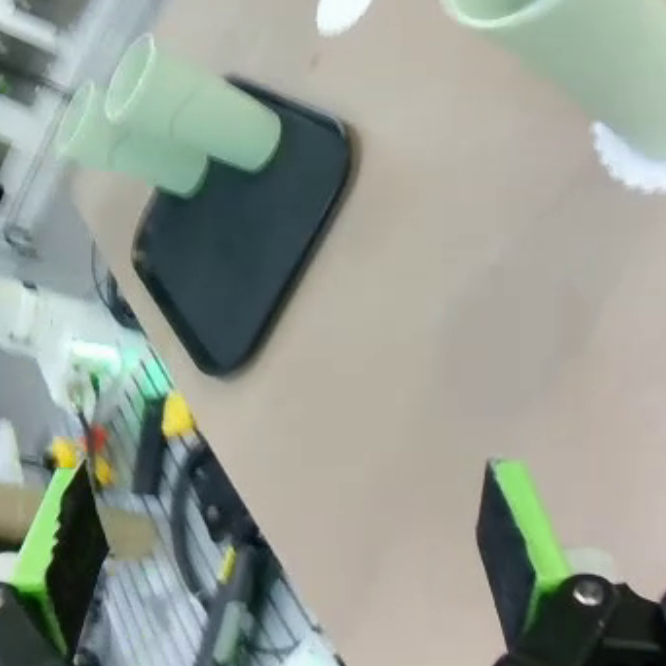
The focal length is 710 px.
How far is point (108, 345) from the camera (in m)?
1.117
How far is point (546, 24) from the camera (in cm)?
26.1
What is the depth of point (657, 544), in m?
0.302
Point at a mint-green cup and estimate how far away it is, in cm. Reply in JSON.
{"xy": [160, 94], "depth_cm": 60.8}
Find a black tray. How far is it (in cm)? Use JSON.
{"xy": [221, 256], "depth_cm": 71.1}
